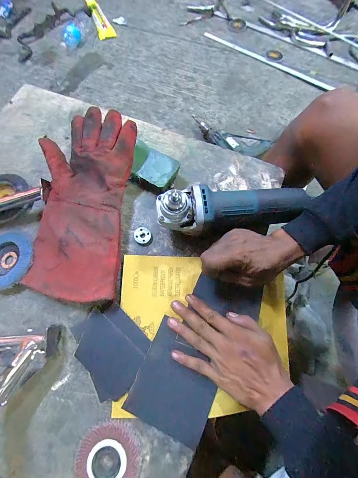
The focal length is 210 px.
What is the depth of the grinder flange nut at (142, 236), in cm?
36.9
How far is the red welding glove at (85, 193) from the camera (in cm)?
34.6
